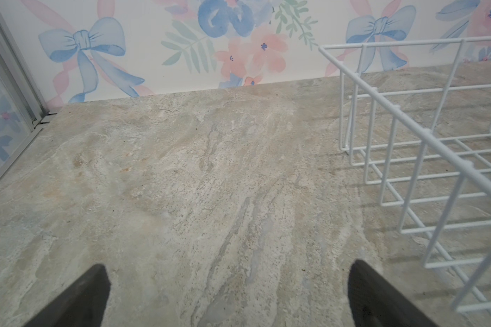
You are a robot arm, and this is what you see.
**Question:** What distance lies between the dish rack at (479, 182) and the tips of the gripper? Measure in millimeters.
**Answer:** 114

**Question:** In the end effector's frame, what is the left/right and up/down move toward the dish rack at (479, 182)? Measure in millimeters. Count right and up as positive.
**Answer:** 109, 28

